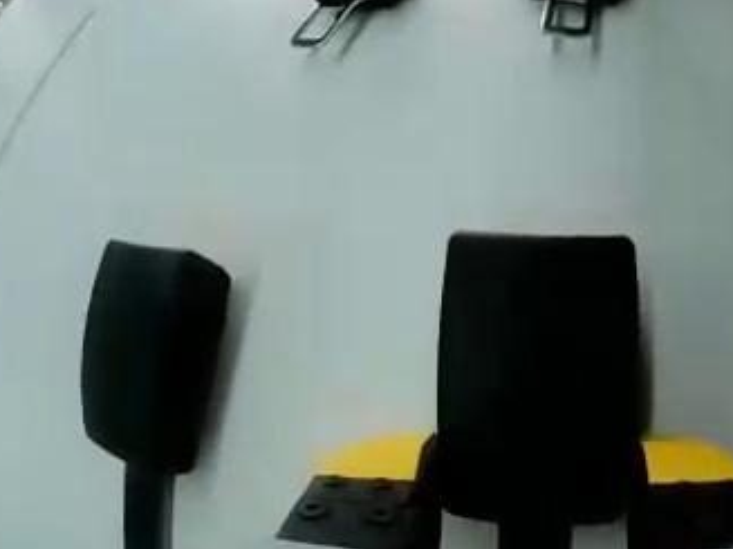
Estimate how far from the lens the spot at pixel <258, 411> is. Round it.
About 15cm from the camera.
the spot at pixel <299, 229> or the spot at pixel <337, 435> nearer to camera
The closer one is the spot at pixel <337, 435>.
What's the camera depth reading for the spot at pixel <680, 63>? Round it.
Somewhere near 15cm.
What's the length of the vector from the spot at pixel <680, 63> to the spot at pixel <337, 435>? Round it.
About 19cm apart.
What's the camera's distance to the spot at pixel <379, 352>? Round it.
Maybe 15cm.
